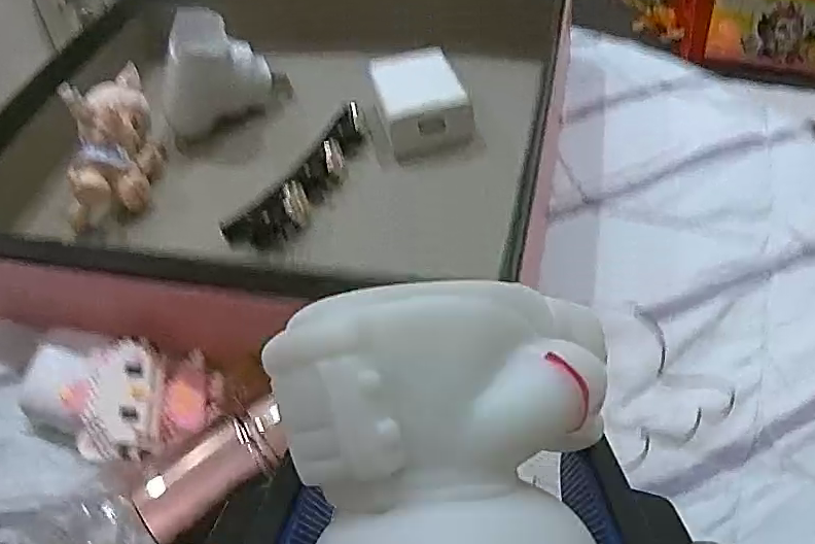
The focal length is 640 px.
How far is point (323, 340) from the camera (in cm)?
8.5
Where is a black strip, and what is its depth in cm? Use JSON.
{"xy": [298, 185], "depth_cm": 26.5}
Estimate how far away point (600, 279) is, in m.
0.238
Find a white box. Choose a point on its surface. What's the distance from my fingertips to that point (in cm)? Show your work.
Where the fingertips would meet: at (450, 457), depth ≈ 12.9 cm
White box: at (422, 103), depth ≈ 27.9 cm
Ahead = object depth - fingertip depth = 27.9 - 12.9 = 15.0 cm
Right of the fingertips ≈ -1.1 cm
Down from the fingertips ≈ -11.7 cm
Straight-line distance = √(ahead² + right² + down²) = √(15.0² + (-1.1)² + (-11.7)²) = 19.1 cm
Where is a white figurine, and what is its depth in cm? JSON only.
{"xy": [448, 474], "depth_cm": 8.2}
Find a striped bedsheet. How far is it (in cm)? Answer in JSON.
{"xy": [767, 319], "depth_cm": 21.6}
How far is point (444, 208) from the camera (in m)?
0.266
